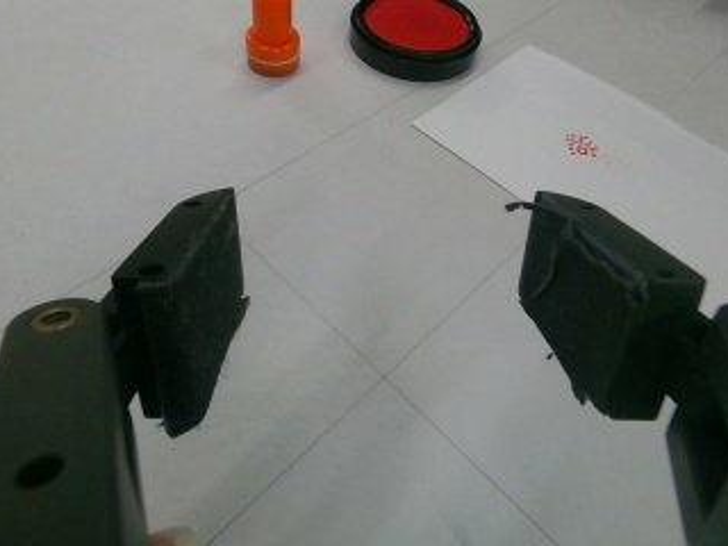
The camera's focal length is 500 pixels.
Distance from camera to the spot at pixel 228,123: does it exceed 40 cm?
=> No.
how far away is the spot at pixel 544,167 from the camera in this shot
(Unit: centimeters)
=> 22.3 cm.
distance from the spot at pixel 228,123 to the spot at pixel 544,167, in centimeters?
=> 14.1 cm.
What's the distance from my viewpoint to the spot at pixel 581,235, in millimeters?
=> 92 mm.
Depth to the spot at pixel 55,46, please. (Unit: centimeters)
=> 22.9 cm.
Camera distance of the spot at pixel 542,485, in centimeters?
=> 14.5 cm.
